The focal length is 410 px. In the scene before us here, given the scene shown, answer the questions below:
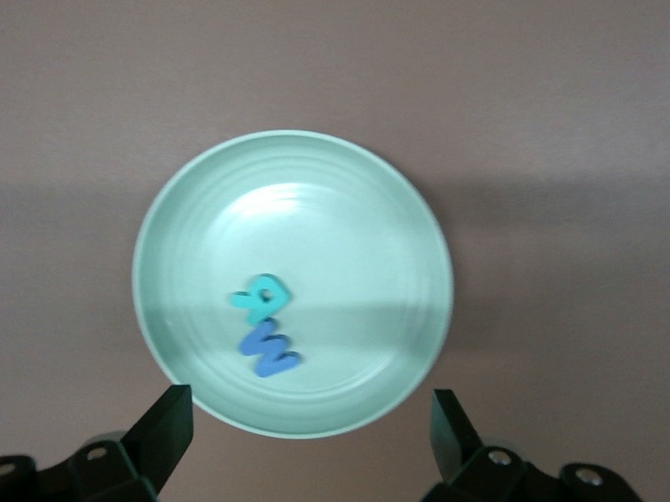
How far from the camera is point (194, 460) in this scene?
0.31m

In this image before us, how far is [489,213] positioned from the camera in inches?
10.39

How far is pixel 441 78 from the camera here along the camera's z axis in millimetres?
250

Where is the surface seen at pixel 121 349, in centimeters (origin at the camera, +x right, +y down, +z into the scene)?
(-15.8, 6.9, 29.5)

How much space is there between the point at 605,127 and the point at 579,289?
105 mm

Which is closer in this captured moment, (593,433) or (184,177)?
(184,177)

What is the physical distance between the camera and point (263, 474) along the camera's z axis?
30.8cm

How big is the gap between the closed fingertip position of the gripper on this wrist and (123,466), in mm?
79

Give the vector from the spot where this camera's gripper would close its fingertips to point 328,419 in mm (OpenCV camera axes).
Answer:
(3, 50, 111)

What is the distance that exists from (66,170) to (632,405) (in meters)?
0.42

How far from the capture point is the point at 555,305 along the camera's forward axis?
27.3cm

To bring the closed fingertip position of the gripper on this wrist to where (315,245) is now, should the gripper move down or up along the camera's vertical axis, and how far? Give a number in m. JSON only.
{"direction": "up", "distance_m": 0.069}

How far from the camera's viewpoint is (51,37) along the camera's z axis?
0.26m

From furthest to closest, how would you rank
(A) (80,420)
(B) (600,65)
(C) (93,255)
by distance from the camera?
(A) (80,420)
(C) (93,255)
(B) (600,65)

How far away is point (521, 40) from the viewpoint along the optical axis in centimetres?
24.4

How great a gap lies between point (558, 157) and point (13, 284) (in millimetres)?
385

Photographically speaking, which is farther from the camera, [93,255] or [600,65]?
[93,255]

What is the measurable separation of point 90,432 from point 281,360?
167mm

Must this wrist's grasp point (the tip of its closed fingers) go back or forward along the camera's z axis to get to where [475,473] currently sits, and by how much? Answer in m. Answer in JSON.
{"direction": "back", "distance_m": 0.066}

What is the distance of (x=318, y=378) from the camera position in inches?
11.22

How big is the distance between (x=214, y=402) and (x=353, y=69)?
23.7cm

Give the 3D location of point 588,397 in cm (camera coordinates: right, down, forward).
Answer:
(17.7, 10.1, 28.4)

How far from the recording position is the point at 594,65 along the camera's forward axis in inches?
9.63

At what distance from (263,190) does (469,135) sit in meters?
0.14

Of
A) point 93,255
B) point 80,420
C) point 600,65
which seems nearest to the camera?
point 600,65

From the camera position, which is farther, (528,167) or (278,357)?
(278,357)

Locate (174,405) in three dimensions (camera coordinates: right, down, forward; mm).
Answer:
(-54, 50, 134)
